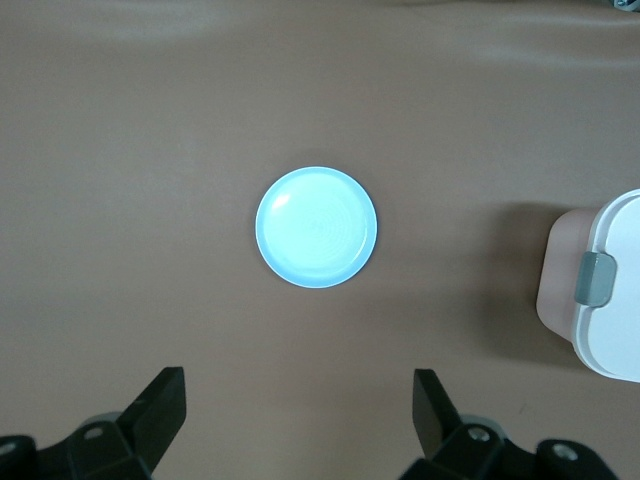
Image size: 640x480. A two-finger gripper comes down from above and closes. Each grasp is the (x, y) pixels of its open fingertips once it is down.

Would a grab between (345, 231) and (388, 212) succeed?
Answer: Yes

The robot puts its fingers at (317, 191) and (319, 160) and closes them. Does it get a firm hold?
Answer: Yes

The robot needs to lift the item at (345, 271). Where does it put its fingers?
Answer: [[351, 238], [379, 246]]

